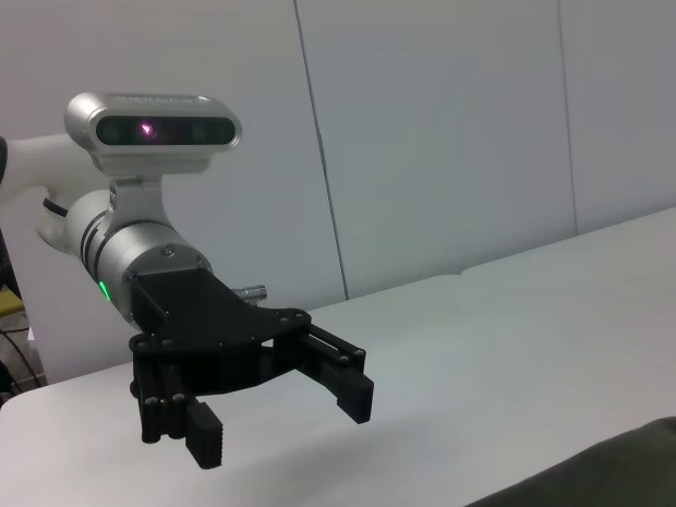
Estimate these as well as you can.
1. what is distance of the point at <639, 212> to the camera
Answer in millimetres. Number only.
1077
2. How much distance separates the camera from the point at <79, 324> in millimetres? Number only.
827
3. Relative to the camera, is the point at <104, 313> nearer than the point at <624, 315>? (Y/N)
N
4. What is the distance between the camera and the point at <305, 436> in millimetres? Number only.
561
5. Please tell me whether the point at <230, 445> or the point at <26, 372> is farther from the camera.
point at <26, 372>
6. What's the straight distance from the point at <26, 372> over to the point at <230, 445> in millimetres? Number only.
1402
